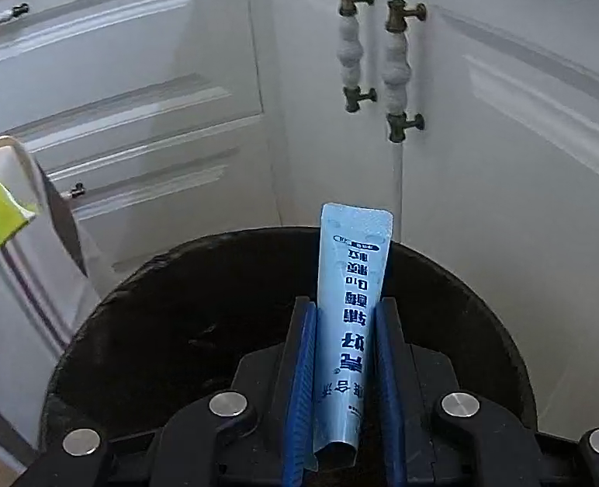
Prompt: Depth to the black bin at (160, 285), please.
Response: Depth: 32.6cm.

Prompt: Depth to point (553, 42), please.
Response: Depth: 20.9cm.

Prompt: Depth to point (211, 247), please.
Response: Depth: 33.4cm.

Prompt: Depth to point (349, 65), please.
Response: Depth: 40.3cm.

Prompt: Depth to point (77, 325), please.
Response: Depth: 41.4cm.

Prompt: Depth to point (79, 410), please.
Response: Depth: 26.5cm.

